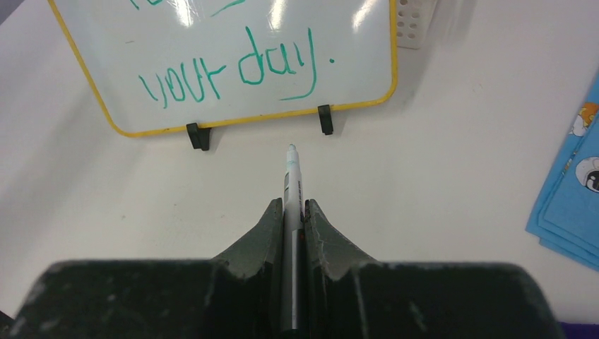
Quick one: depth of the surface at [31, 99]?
483 millimeters.

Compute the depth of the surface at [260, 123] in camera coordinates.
385 millimeters.

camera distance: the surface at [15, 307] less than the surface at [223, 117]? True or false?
True.

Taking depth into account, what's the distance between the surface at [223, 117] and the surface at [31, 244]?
285 millimeters.

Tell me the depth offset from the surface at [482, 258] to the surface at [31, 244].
92 millimeters.

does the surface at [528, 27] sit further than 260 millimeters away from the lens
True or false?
True.

